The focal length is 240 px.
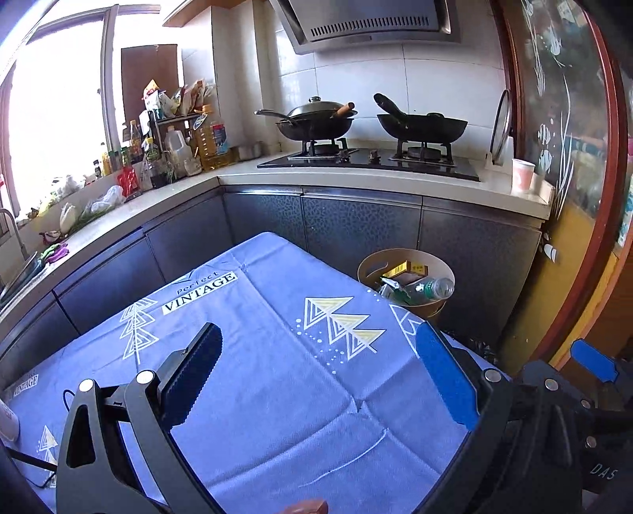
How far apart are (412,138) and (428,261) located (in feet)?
1.37

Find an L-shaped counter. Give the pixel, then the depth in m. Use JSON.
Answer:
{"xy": [356, 177], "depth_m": 0.632}

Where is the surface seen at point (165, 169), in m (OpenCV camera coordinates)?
(-0.727, -0.432, 0.941)

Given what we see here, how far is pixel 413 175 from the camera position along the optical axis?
59.3 cm

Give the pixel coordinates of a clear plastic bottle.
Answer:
[436, 288]

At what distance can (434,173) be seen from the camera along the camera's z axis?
0.59 metres

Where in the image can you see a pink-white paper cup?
[523, 174]

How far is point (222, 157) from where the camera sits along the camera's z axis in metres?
1.05

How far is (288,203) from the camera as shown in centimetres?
79.5

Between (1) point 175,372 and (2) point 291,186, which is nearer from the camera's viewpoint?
(1) point 175,372

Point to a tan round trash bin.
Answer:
(406, 258)

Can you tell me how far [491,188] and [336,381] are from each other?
572 mm

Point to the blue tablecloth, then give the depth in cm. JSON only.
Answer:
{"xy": [277, 316], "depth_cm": 37.5}

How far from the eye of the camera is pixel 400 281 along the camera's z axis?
0.52 m

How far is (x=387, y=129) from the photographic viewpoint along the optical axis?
0.72 meters

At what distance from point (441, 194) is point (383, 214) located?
7.08 inches

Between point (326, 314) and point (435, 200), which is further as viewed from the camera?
point (435, 200)

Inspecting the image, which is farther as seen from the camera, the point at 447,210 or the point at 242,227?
the point at 242,227

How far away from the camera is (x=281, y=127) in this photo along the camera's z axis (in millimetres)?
826

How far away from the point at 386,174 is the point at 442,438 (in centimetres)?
59.9

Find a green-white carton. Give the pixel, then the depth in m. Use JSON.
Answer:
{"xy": [393, 291], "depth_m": 0.478}

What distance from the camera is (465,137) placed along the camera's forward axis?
32.46 inches

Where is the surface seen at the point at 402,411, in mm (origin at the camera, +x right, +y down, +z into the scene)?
(99, 177, 233)
